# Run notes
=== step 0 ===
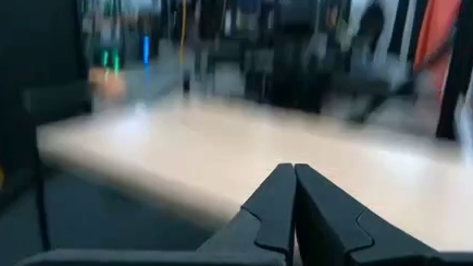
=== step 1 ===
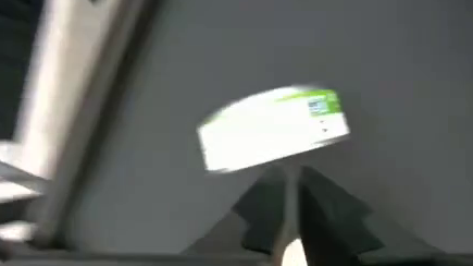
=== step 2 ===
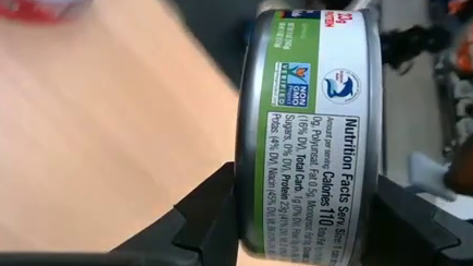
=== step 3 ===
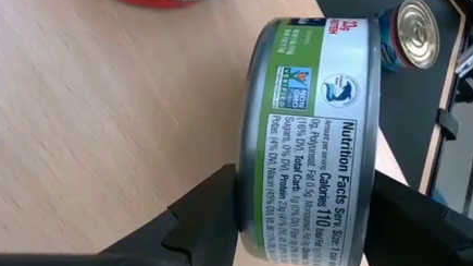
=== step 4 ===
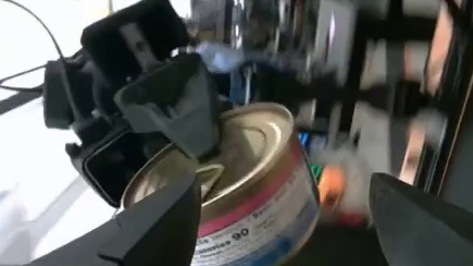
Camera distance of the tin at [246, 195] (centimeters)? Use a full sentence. The range from the camera to the tin at [246, 195] is 13.2 centimetres.
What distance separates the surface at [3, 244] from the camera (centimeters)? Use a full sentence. In this image, the depth of the surface at [3, 244] is roughly 252.8 centimetres.
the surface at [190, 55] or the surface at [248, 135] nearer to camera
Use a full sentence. Between the surface at [190, 55] and the surface at [248, 135], the one closer to the camera is the surface at [248, 135].
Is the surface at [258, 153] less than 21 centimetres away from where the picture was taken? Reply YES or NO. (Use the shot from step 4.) YES
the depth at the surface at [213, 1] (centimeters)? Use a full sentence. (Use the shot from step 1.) The surface at [213, 1] sits 26.6 centimetres from the camera.
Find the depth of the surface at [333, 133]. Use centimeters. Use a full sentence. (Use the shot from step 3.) From where the picture was taken, the surface at [333, 133] is about 8.0 centimetres away.
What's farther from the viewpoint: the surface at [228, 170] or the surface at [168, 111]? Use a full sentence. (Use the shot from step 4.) Looking at the surface at [228, 170] and the surface at [168, 111], the one further back is the surface at [168, 111].
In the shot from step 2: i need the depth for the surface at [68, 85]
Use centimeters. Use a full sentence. The distance from the camera to the surface at [68, 85] is 21.0 centimetres.
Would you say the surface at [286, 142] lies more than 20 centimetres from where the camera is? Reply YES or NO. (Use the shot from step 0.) YES
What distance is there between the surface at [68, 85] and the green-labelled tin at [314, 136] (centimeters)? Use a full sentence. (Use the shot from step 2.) The surface at [68, 85] and the green-labelled tin at [314, 136] sit about 17.6 centimetres from each other.
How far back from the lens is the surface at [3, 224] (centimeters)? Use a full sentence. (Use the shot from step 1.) The camera is separated from the surface at [3, 224] by 29.6 centimetres.
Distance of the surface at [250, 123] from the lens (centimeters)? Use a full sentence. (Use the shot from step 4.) The z-distance from the camera to the surface at [250, 123] is 18.1 centimetres.
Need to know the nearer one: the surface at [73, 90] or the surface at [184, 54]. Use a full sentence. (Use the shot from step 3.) Looking at the surface at [73, 90] and the surface at [184, 54], what sits nearer the lens is the surface at [73, 90].
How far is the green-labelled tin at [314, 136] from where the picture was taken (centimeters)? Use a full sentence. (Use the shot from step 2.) Along the camera's viewing axis, the green-labelled tin at [314, 136] is 8.0 centimetres out.
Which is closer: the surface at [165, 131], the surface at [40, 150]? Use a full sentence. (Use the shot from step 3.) Of the surface at [165, 131] and the surface at [40, 150], the lower depth value goes to the surface at [40, 150].
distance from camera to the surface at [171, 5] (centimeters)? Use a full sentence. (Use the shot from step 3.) The picture puts the surface at [171, 5] at a depth of 13.5 centimetres.
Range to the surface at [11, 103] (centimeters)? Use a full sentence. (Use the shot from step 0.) Relative to the camera, the surface at [11, 103] sits at a depth of 171.8 centimetres.
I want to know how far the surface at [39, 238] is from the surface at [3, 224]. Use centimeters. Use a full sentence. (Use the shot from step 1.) distance from the surface at [39, 238] to the surface at [3, 224] is roughly 3.5 centimetres
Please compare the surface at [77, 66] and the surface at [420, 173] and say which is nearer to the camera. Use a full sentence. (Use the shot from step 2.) For the surface at [77, 66] versus the surface at [420, 173], closer to the camera is the surface at [77, 66].
